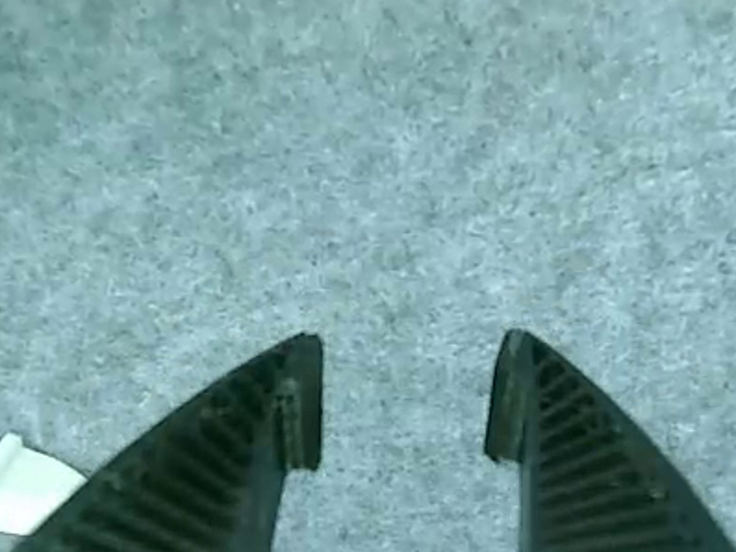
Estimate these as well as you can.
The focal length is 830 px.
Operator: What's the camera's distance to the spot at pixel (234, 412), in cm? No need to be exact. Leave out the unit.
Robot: 11
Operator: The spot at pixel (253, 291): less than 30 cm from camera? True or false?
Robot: True.
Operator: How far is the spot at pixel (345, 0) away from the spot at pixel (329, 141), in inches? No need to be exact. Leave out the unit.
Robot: 1
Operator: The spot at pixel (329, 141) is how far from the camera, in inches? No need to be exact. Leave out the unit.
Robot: 7
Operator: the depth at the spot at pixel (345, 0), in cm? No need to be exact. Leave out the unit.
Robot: 16
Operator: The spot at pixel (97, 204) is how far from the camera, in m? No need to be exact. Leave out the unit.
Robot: 0.18
